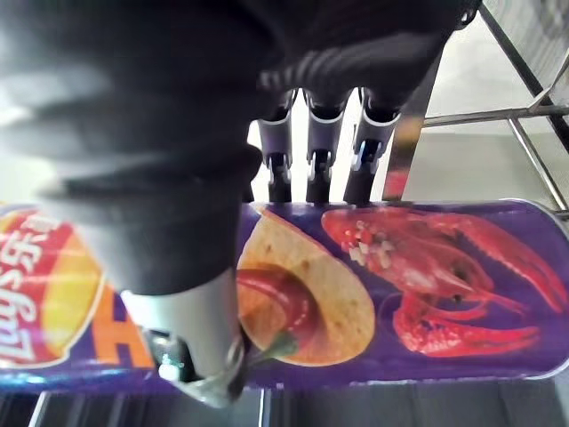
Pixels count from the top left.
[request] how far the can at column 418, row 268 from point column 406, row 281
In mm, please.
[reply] around 7 mm
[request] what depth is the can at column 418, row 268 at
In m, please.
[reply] around 0.098 m
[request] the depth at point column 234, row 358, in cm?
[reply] around 7.6 cm
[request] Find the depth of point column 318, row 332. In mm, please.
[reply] around 92 mm
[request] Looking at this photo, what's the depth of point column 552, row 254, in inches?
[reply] around 3.9 in
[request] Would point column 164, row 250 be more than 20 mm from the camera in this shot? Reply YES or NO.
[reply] YES
